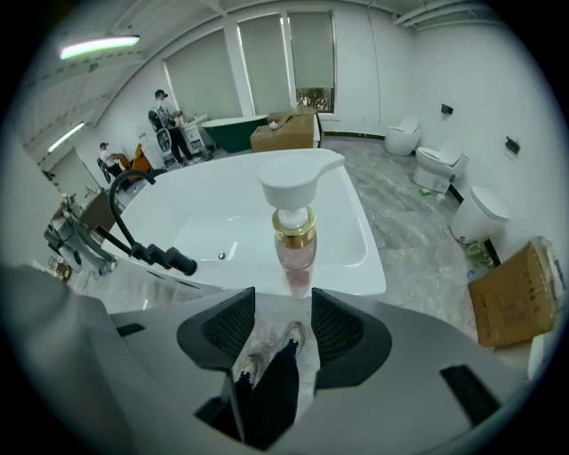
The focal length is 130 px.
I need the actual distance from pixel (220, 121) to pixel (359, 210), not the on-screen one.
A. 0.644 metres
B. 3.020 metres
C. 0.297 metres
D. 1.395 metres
B

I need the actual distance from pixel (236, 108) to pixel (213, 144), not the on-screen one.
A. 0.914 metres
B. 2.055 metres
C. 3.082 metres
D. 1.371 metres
A

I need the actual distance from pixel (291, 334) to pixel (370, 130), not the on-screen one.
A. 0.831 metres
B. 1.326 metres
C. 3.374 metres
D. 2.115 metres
C

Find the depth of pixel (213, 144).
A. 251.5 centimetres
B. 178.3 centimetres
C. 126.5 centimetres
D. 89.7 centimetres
A

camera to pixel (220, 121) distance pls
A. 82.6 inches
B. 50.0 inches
A

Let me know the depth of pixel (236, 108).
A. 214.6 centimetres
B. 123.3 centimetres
A

